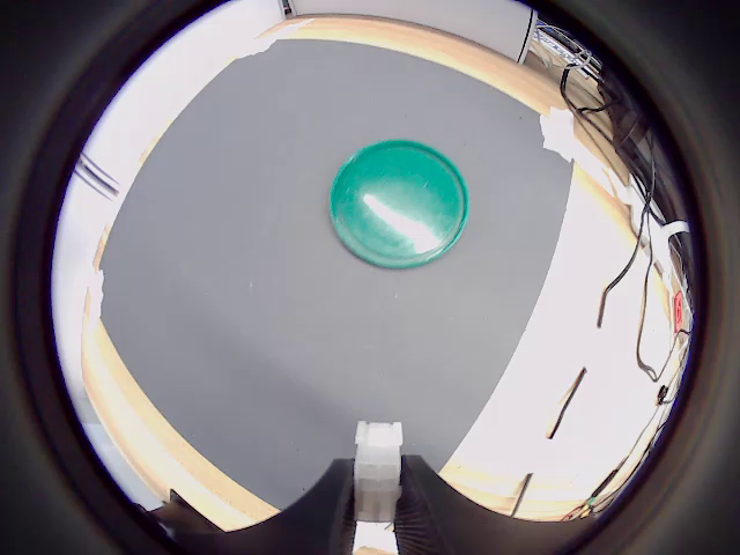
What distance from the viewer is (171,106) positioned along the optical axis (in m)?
0.237

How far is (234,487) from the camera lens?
0.572 feet

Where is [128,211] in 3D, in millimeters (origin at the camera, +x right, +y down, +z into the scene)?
(-258, -80, 219)

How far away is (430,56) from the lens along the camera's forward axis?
0.730 ft

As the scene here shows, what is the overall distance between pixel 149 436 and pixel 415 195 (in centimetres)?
31.5

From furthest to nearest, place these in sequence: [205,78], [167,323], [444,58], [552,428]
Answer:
[205,78]
[444,58]
[167,323]
[552,428]

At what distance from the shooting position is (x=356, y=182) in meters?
0.198

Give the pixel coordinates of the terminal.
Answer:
(378, 468)

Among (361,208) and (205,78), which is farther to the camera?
(205,78)

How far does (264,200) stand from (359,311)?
0.325 ft

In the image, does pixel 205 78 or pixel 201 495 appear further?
pixel 205 78

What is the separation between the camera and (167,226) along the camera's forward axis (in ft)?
0.686

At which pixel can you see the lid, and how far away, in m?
(398, 205), 0.195 m

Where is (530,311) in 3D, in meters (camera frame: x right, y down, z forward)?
(0.099, 0.016, 0.185)

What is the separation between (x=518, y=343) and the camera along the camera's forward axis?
0.182m

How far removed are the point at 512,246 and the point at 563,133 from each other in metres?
0.145

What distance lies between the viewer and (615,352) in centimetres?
17.5

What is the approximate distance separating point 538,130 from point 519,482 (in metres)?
0.285

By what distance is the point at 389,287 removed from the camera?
0.191 metres
